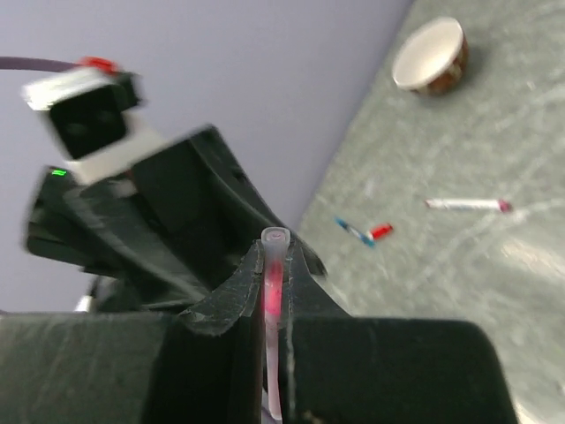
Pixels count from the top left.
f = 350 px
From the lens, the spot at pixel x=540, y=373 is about 33 cm away.
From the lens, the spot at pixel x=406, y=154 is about 57 cm away.
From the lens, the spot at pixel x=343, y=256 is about 60 cm away.
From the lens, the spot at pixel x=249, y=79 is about 64 cm away.
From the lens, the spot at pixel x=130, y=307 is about 27 cm away.
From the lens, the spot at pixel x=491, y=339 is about 37 cm away.
